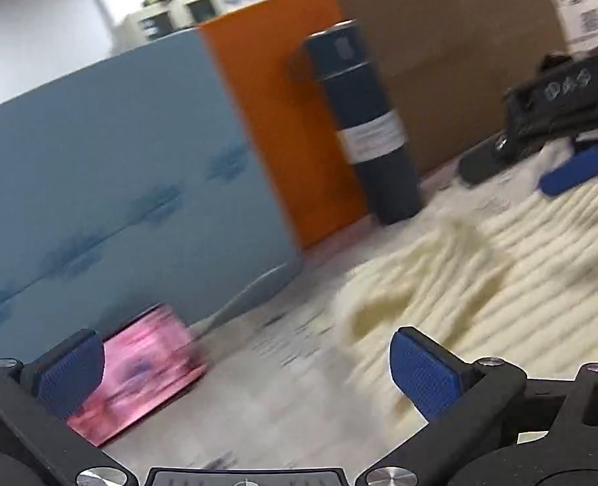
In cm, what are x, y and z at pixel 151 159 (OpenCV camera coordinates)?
(-12.9, -7.2, 41.6)

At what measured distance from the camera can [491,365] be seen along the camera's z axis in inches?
4.10

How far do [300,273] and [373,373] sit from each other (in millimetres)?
206

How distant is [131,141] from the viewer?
403 mm

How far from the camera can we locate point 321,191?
58.7 cm

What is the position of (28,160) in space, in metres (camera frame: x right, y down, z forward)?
(-0.212, -0.064, 0.345)

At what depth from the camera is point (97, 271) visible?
385mm

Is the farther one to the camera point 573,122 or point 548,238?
point 548,238

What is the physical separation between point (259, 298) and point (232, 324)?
0.133 ft

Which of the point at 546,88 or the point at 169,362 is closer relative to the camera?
the point at 546,88

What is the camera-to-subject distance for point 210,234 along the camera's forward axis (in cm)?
45.5

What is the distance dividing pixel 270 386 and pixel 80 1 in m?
4.21

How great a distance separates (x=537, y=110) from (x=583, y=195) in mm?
153

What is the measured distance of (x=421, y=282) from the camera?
1.021 feet

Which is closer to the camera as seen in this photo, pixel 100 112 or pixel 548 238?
pixel 548 238

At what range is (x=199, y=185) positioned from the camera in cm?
44.6

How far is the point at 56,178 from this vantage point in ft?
1.18

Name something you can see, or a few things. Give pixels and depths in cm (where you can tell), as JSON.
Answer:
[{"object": "cream chunky-knit sweater", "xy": [546, 276], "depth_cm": 27.8}, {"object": "lit phone", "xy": [142, 382]}]
